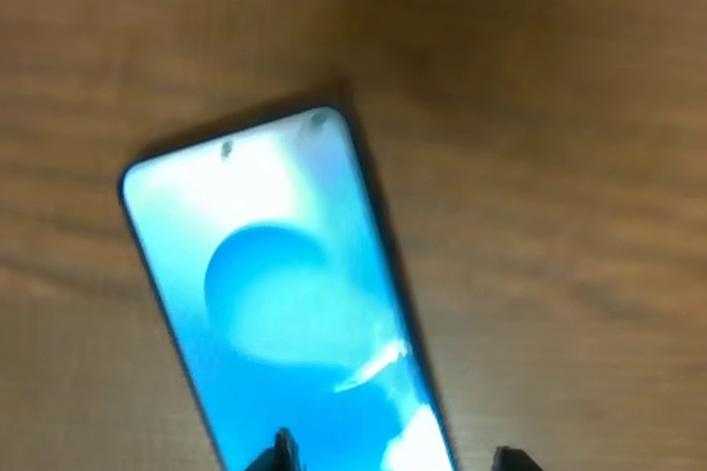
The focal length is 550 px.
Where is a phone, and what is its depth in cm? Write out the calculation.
Location: (251, 200)
Opposite edges: (195, 392), (414, 319)
Apparent size = √((414 − 195)² + (392 − 319)²) = 231 px
Real size ≈ 7.5 cm
Depth = focal length × real size / apparent size = 550 × 7.5 / 231 = 17.9 cm
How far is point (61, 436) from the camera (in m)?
0.190
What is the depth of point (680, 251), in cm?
18.5
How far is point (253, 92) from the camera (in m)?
0.170
